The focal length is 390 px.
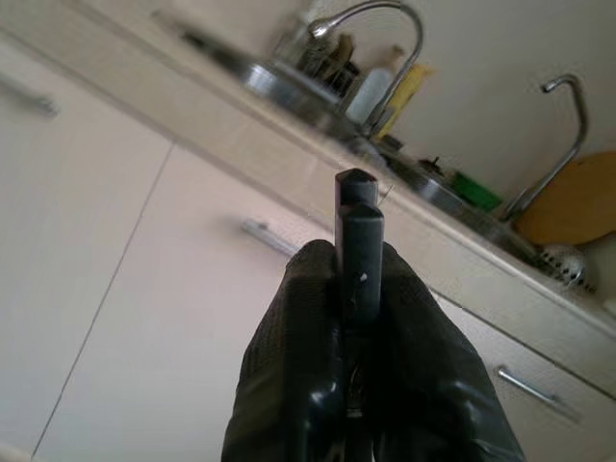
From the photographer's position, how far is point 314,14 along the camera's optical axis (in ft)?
2.850

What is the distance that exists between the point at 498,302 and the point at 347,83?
608mm

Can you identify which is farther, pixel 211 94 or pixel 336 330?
pixel 211 94

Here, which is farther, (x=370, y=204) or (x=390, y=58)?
(x=390, y=58)

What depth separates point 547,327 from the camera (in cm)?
51.0

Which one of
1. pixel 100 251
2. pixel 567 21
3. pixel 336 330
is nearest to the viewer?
pixel 336 330

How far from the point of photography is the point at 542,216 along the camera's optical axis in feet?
2.988

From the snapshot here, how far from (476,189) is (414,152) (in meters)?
0.184

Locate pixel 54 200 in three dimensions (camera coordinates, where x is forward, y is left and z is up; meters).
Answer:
(0.503, 0.333, 0.033)

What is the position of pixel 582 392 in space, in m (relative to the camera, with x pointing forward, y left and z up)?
(0.541, -0.379, -0.232)

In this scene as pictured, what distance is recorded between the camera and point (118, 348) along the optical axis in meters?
0.589

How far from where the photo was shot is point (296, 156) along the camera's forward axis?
0.448 meters

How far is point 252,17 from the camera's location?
2.994ft

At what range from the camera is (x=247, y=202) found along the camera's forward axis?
477 mm

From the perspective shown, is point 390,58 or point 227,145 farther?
point 390,58

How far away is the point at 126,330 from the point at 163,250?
15.6 cm

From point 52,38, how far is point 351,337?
508 mm

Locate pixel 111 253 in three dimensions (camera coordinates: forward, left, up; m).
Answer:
(0.526, 0.271, -0.038)

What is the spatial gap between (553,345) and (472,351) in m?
0.563

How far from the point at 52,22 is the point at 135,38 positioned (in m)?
0.091

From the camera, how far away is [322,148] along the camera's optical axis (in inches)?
17.43

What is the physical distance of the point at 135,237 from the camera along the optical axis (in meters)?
0.513

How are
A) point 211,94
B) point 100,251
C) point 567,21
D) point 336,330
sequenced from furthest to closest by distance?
1. point 567,21
2. point 100,251
3. point 211,94
4. point 336,330
